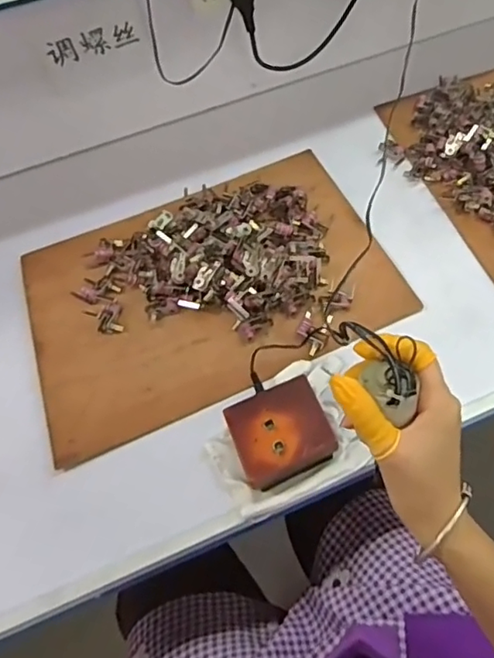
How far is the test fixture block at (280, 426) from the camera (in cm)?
52.6
